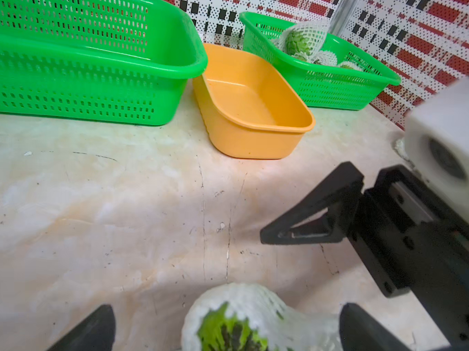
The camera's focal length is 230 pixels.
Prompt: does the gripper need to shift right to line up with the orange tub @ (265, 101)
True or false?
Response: true

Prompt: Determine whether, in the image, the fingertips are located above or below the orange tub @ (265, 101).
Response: below

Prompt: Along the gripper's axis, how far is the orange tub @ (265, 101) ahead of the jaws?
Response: ~420 mm

